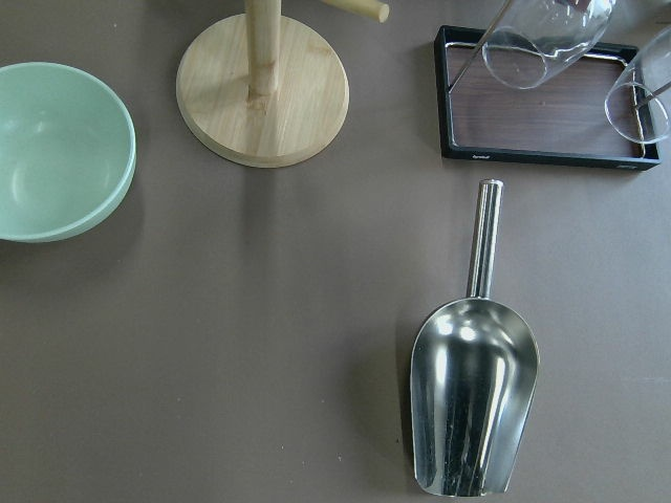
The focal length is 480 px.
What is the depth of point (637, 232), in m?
0.450
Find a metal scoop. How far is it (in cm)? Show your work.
Pixel: (474, 364)
Opposite edges: (417, 334), (534, 342)
Apparent size = √((534 - 417)² + (342 - 334)²) = 117 px
Actual size ≈ 8.7 cm
Depth = focal length × actual size / apparent size = 480 × 8.7 / 117 = 35.7 cm
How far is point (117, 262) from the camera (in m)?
0.373
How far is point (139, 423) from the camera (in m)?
0.345
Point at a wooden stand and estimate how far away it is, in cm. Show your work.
Pixel: (264, 89)
Opposite edges: (199, 35), (325, 145)
Apparent size = √((325 - 199)² + (145 - 35)²) = 167 px
Actual size ≈ 14.7 cm
Depth = focal length × actual size / apparent size = 480 × 14.7 / 167 = 42.3 cm
